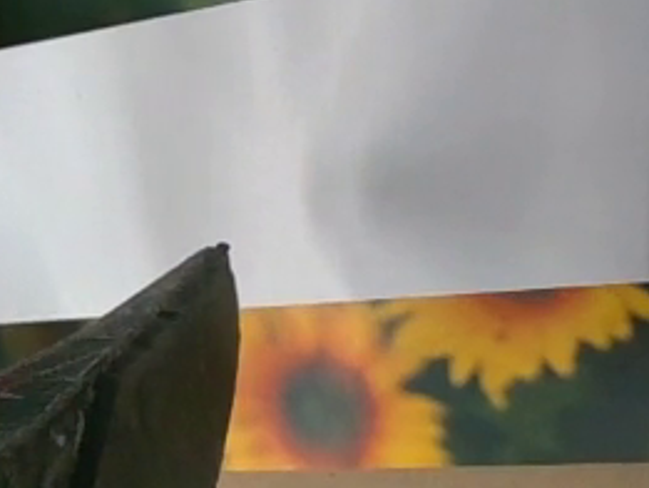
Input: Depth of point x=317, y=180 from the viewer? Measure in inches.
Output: 7
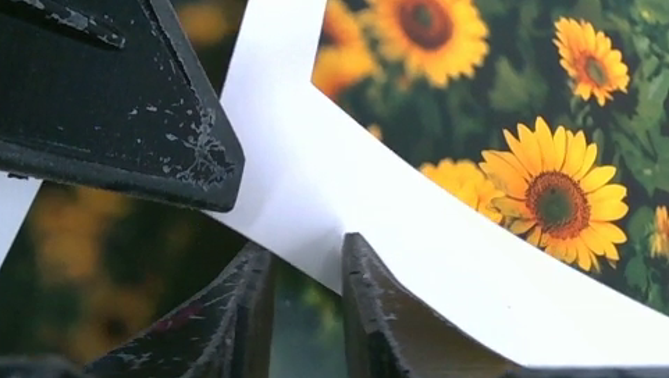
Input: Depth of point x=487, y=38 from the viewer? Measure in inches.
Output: 10
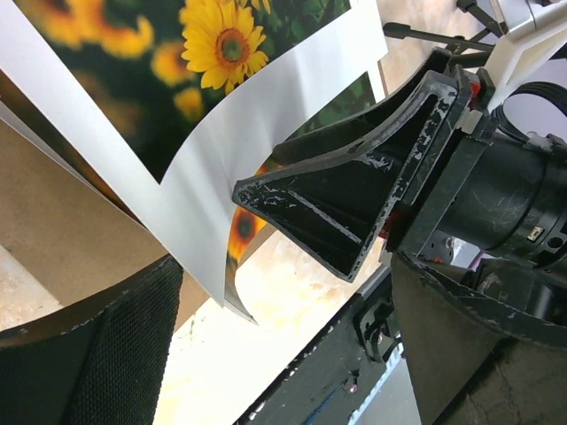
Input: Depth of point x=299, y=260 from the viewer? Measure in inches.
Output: 12
